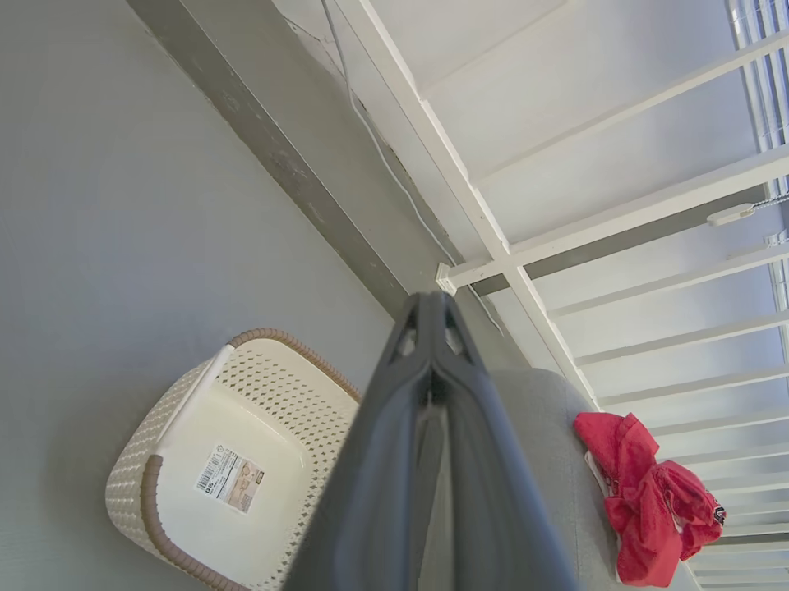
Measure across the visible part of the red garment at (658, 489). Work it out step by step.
Real size ≈ 12.6 cm
Edge pixels: (605, 505), (697, 478)
Apparent size = √((697 - 605)² + (505 - 478)²) = 96 px
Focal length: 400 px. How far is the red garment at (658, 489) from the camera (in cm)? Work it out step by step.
Distance from the camera = focal length · real size / apparent size = 400 · 12.6 / 96 = 52.5 cm
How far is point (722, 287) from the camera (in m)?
1.024
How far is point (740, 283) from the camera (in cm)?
100.0
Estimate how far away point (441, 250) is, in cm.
104.1
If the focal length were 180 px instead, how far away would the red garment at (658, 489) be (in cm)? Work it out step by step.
Distance from the camera = focal length · real size / apparent size = 180 · 12.6 / 96 = 23.6 cm
